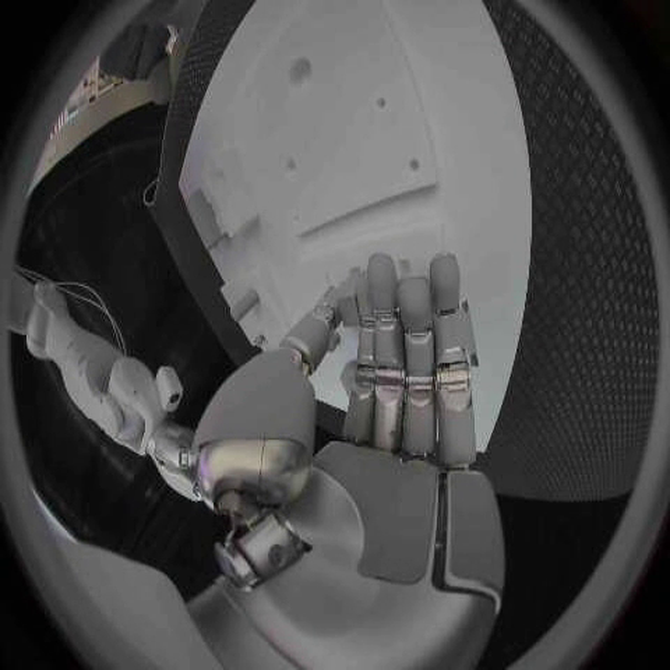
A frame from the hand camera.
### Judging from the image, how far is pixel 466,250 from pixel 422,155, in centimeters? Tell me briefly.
The vector from pixel 466,250 to pixel 422,155 has a length of 5.0 centimeters.

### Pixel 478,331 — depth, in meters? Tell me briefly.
In this image, the depth of pixel 478,331 is roughly 0.113 meters.

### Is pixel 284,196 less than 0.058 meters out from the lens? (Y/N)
N

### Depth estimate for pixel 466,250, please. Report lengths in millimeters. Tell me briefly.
The depth of pixel 466,250 is 92 millimeters.

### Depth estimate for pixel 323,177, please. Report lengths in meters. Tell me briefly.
From where the picture was taken, pixel 323,177 is about 0.106 meters away.

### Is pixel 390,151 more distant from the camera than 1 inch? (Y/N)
Y

